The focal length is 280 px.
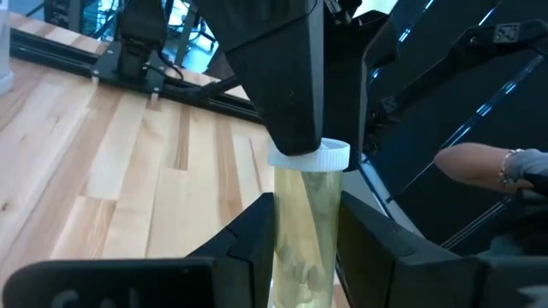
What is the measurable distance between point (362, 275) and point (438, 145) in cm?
246.8

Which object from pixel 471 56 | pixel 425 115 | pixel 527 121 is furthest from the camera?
pixel 425 115

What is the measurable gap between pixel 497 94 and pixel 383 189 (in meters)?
1.091

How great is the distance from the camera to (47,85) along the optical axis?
0.466 metres

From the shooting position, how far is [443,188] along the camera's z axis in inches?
81.00

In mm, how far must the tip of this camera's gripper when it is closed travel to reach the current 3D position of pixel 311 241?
19

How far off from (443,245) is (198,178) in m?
2.108

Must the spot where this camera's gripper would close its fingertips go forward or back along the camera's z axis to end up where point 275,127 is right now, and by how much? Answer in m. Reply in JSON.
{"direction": "back", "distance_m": 0.027}

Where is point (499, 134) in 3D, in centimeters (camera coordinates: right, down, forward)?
(152.4, -15.1, 187.6)

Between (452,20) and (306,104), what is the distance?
287.7 centimetres

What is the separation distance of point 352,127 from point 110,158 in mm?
397

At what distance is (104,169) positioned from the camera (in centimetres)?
38.7

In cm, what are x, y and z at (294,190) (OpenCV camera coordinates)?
(0.6, 1.1, 9.0)

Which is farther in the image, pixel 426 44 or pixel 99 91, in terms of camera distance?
pixel 426 44

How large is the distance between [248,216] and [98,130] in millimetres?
456

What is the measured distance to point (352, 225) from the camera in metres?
0.081

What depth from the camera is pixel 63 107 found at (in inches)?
17.52

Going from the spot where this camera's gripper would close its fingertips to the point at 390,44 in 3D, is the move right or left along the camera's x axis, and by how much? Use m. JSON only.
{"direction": "right", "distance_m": 0.051}

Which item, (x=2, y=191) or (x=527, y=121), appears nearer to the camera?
(x=2, y=191)

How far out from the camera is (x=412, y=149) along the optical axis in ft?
7.768

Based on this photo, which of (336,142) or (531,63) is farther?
(531,63)

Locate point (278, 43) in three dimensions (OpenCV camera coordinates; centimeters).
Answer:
(0.1, -3.2, 7.7)

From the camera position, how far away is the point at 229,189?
0.466m

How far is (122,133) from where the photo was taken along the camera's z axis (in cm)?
45.7

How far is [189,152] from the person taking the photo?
0.494 metres

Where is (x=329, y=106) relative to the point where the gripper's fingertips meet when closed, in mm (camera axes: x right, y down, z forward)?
(15, -43, 24)

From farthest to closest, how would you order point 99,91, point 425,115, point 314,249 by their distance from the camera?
1. point 425,115
2. point 99,91
3. point 314,249
